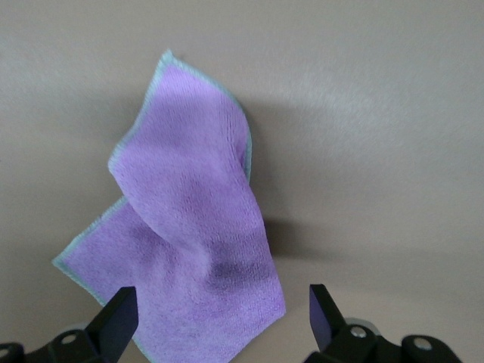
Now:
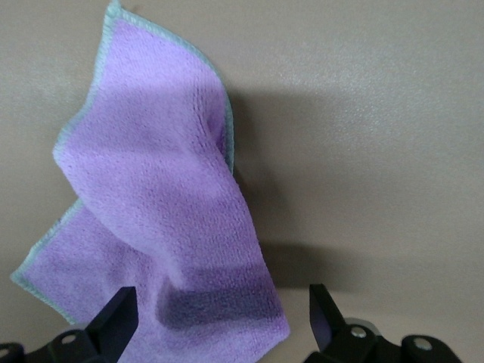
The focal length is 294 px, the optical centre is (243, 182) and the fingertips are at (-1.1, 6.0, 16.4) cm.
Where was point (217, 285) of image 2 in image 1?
[237, 271]
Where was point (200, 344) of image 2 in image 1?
[219, 317]
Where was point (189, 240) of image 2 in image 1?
[218, 236]
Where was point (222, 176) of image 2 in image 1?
[245, 190]
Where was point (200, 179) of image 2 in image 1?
[227, 191]
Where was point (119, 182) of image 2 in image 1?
[162, 190]
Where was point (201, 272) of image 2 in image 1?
[227, 261]
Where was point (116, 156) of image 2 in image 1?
[159, 169]
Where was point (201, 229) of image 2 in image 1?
[227, 229]
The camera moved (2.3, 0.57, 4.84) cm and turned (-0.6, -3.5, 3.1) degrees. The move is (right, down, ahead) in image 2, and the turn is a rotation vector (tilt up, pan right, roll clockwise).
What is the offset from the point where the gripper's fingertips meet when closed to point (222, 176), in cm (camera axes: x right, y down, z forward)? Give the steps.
Match in image 1: (245, 190)
Lens distortion: small
Without the rotation = (245, 190) rotated by (0.6, 3.5, -3.1) degrees = (263, 186)
Parallax in x = 263 - 222 = 41 px
Pixels from centre = 263 - 243 = 20 px
Depth = (focal length * move right - pixels from centre * move ahead) / parallax = (294 * 2.3 - 20 * 4.84) / 41 = (676.2 - 96.8) / 41 = 579.4 / 41 = 14.1 cm
Right of the camera = (x - centre x) * depth / focal length = (222 - 243) * 14.1 / 294 = -1.0 cm
Down from the camera = (y - centre y) * depth / focal length = (176 - 182) * 14.1 / 294 = -0.3 cm
From the fingertips = (right, down, depth) - fingertips = (-1.0, -0.3, 14.1) - (-1.1, 6.0, 16.4) = (0.1, -6.3, -2.3) cm
Between the fingers? no
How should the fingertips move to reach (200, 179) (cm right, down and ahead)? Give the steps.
Match in image 1: (227, 191)
Lens distortion: small
Without the rotation = (227, 191) rotated by (0.6, 3.5, -3.1) degrees = (245, 188)
Parallax in x = 245 - 200 = 45 px
Pixels from centre = 245 - 243 = 2 px
Depth = (focal length * move right - pixels from centre * move ahead) / parallax = (294 * 2.3 - 2 * 4.84) / 45 = (676.2 - 9.68) / 45 = 666.52 / 45 = 14.8 cm
Right of the camera = (x - centre x) * depth / focal length = (200 - 243) * 14.8 / 294 = -2.2 cm
Down from the camera = (y - centre y) * depth / focal length = (179 - 182) * 14.8 / 294 = -0.2 cm
From the fingertips = (right, down, depth) - fingertips = (-2.2, -0.2, 14.8) - (-1.1, 6.0, 16.4) = (-1.1, -6.2, -1.6) cm
Between the fingers? no
